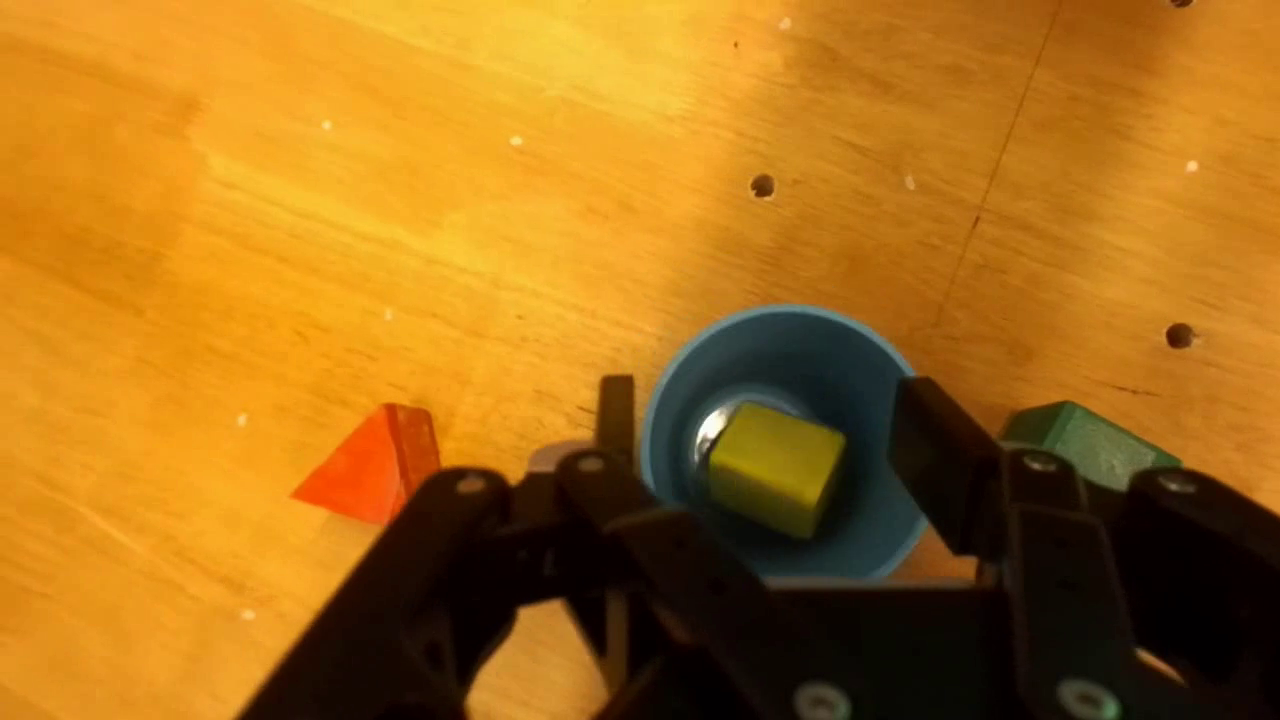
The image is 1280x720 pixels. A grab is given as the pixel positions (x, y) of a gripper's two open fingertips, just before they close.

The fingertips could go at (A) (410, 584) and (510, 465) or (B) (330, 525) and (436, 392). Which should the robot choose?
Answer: B

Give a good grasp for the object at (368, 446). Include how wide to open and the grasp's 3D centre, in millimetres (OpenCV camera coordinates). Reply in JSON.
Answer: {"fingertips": [[350, 529], [444, 410]], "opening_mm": 58, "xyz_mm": [-95, 42, 284]}

